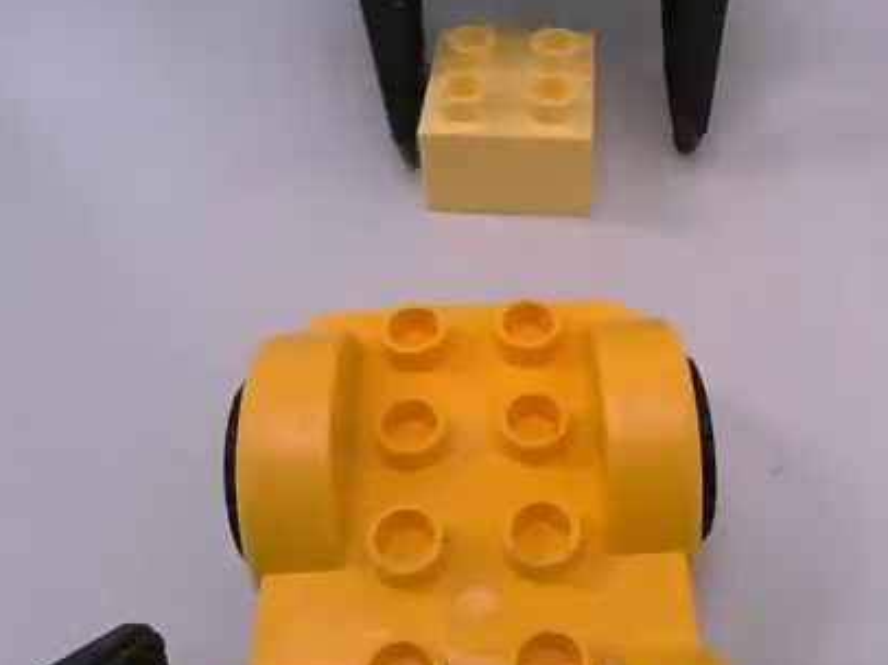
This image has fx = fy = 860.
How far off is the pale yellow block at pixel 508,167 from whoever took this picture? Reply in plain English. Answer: Roughly 0.163 meters.
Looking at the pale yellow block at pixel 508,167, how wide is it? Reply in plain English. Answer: Roughly 0.032 meters.
